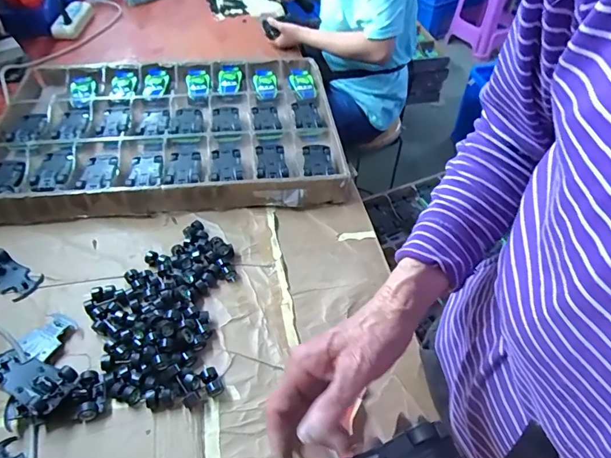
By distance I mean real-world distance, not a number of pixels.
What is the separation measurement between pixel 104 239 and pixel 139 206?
0.260 feet

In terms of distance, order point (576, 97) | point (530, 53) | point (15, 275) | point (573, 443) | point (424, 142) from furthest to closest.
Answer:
point (424, 142)
point (15, 275)
point (530, 53)
point (573, 443)
point (576, 97)

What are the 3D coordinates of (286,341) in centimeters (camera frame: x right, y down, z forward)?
(-2.6, 15.7, 59.3)

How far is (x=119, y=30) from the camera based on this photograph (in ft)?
4.406

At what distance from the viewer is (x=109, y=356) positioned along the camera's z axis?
553 mm

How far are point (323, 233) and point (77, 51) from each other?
3.211 feet

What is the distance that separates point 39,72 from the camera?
1.047 m

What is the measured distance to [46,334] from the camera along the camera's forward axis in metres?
0.573

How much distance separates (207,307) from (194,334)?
0.211ft

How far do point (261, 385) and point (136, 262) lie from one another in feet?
0.964

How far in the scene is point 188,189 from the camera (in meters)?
0.726

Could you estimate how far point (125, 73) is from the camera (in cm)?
103.3

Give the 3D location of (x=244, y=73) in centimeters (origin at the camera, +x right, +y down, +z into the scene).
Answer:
(-15.1, -38.0, 107.9)

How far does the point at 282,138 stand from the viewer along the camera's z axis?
87.0 cm

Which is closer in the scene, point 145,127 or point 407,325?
point 407,325

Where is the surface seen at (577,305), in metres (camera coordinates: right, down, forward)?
(0.126, 0.036, 0.200)

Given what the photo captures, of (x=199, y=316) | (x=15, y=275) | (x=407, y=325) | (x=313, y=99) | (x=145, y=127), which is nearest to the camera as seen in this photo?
(x=407, y=325)

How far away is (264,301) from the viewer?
64.0 centimetres

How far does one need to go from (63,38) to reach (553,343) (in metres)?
1.470

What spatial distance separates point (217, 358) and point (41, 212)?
41.7 centimetres

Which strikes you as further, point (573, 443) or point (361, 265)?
point (361, 265)

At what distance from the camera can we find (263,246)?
2.318 feet

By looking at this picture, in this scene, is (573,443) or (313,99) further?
(313,99)
